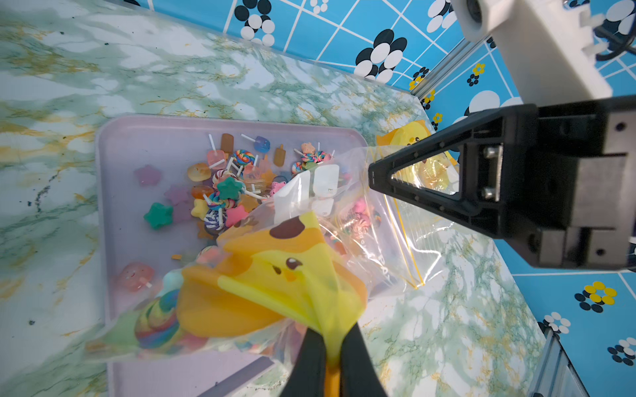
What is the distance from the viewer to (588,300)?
516 mm

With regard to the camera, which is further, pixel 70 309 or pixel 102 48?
pixel 102 48

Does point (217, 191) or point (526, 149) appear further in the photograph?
point (217, 191)

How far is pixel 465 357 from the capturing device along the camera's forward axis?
36.9 cm

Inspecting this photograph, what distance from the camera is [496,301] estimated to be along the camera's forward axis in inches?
19.42

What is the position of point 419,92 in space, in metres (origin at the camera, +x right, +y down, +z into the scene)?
(0.322, -0.314, 0.790)

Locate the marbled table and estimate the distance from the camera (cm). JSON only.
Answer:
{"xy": [172, 68], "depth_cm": 30.1}

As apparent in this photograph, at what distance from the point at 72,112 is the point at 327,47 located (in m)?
0.46

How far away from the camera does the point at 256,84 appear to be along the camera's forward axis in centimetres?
37.7

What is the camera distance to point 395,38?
57.6 cm

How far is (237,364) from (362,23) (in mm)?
608

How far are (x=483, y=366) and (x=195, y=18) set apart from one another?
0.75 meters

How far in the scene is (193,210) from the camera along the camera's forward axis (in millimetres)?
234

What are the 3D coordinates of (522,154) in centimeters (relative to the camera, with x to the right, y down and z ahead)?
(9.3, -1.5, 10.7)

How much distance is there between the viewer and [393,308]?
0.33 meters

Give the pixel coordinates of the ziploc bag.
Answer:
(344, 220)

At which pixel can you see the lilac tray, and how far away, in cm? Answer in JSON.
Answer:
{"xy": [103, 206], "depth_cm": 20.2}

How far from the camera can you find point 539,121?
105 mm

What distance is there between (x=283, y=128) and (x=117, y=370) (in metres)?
0.30

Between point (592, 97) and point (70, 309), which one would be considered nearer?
point (592, 97)
